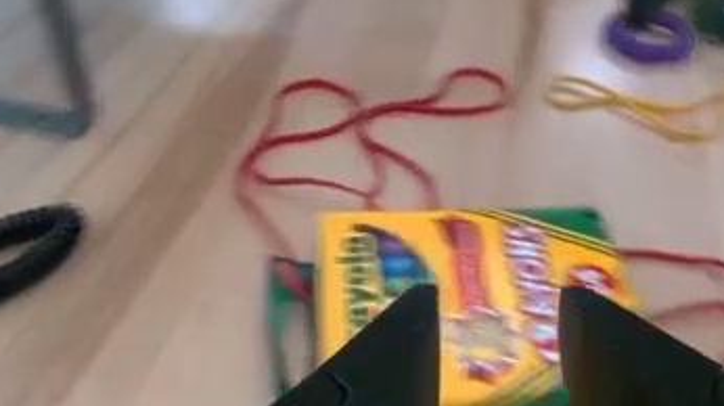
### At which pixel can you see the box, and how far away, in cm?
column 467, row 312, 19.5 centimetres

